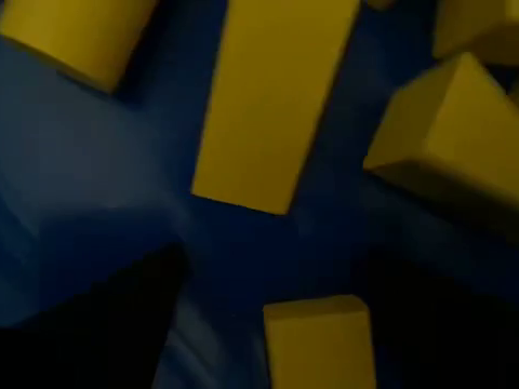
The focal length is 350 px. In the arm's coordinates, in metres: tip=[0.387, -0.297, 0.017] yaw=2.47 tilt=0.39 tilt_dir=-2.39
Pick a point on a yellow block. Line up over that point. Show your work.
Yellow block: at (321, 335)
Where the gripper would land: (265, 255)
Error right in the image ≈ 0.012 m
Error up in the image ≈ -0.018 m
Image right, in the arm's axes = (cos(yaw), sin(yaw)) = (cos(2.47), sin(2.47)) = (-0.783, 0.622)
Image up, in the arm's axes = (-sin(yaw), cos(yaw)) = (-0.622, -0.783)
Move = error right · image right + error up · image up = 0.012 · (-0.783, 0.622) + (-0.018) · (-0.622, -0.783) = (0.002, 0.022) m
Target = tip + move = (0.387, -0.297) + (0.002, 0.022) = (0.389, -0.275) m
Length of the move = √(0.002² + 0.022²) = 0.022 m
Lined up already (within 0.02 m)? 0.022 ≥ 0.02, so no
